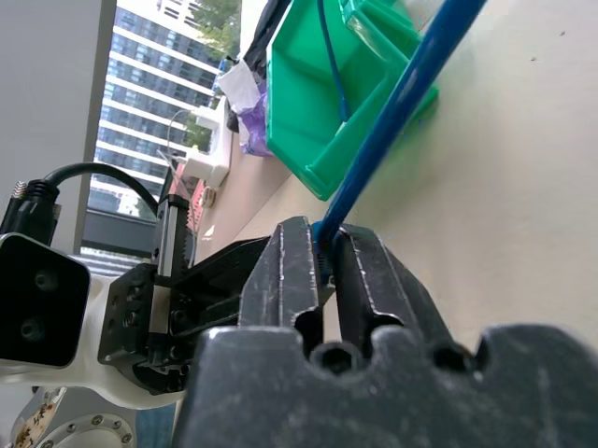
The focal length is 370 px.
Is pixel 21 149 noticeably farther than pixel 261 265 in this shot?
Yes

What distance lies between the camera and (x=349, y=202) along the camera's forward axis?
0.269 ft

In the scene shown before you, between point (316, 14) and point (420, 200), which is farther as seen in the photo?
point (316, 14)

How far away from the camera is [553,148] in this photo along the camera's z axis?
0.160 m

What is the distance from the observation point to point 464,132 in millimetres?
210

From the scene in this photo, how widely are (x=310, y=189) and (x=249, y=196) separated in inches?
9.84

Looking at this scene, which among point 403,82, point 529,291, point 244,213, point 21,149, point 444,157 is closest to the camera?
point 403,82

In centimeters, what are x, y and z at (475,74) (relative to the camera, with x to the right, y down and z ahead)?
(10.8, -8.7, 21.2)

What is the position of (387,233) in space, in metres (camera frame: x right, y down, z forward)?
(0.065, 0.007, 0.248)

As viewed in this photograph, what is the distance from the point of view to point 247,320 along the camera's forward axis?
0.064 meters

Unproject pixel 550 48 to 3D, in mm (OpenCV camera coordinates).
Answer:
(124, -84, 173)

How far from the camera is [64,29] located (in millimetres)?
721

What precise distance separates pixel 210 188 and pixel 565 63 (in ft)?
1.935

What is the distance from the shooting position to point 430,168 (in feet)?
0.745

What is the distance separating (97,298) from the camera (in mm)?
169

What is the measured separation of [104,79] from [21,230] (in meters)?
0.782

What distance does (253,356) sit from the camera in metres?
0.050

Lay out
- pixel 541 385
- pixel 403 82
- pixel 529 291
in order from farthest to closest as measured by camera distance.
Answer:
pixel 529 291
pixel 403 82
pixel 541 385

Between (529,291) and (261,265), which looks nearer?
(261,265)

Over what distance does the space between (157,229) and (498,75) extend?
0.655 ft

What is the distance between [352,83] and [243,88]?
155 mm

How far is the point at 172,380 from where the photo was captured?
162mm

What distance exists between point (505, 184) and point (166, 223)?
0.549 ft
